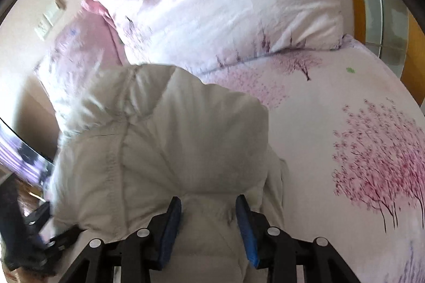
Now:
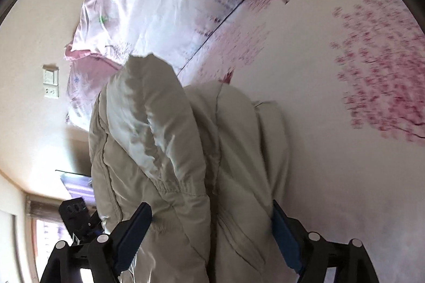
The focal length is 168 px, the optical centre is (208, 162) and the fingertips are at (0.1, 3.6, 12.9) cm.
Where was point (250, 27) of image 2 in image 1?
[269, 82]
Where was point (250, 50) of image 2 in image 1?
[264, 103]
